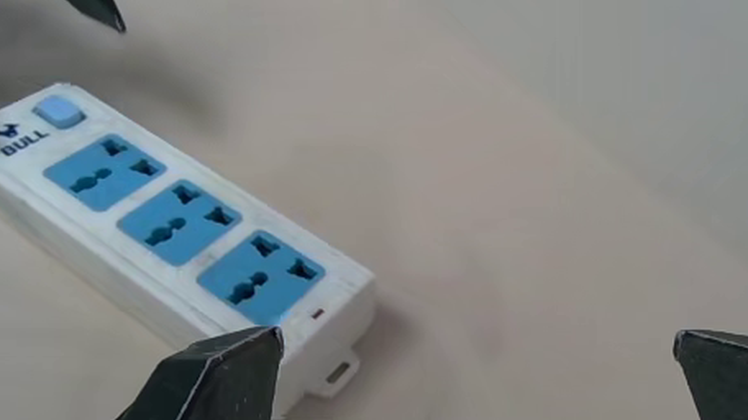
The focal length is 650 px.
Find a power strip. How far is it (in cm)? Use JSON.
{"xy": [192, 253], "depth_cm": 23.8}
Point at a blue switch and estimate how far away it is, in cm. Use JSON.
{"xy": [53, 109], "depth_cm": 27.1}
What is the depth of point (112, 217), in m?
0.244
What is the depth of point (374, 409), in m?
0.241
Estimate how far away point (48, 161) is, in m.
0.257
